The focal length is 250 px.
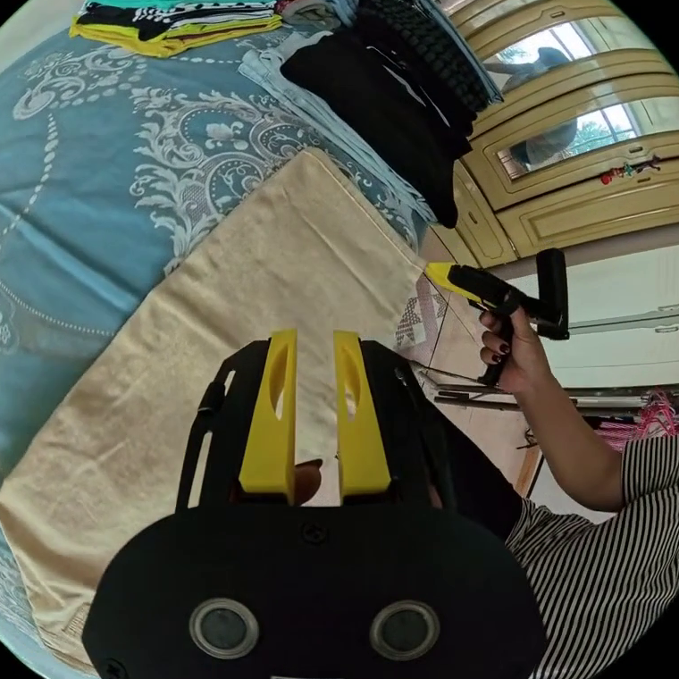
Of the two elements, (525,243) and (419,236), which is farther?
(525,243)

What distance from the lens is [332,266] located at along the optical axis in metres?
0.371

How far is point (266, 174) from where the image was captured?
33.5cm

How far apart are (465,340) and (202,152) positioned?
2175 millimetres

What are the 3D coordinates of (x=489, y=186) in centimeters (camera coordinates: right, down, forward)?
(97.6, -97.0, 127.9)

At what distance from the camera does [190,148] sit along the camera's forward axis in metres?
0.268

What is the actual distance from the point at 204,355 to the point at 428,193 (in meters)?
0.508

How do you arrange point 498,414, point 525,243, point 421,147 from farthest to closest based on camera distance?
point 498,414 > point 525,243 > point 421,147

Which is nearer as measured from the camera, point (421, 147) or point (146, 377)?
point (146, 377)

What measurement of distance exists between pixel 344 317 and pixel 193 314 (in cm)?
20.7

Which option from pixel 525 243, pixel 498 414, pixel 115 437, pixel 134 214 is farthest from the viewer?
pixel 498 414

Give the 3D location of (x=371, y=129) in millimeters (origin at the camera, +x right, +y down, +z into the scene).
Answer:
(68, -390, 374)

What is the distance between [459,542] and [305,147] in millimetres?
526

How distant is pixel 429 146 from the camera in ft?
1.613

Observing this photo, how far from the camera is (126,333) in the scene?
0.723 ft

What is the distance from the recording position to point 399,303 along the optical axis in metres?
0.432

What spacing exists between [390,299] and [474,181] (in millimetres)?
1507

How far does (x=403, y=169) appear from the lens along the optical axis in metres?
0.428

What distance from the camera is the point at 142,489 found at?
198 millimetres

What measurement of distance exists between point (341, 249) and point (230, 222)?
0.174 meters

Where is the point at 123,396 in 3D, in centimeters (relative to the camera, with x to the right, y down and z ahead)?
(-24.0, 6.3, 21.0)

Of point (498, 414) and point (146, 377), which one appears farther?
point (498, 414)

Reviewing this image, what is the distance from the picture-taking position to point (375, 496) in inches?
2.48
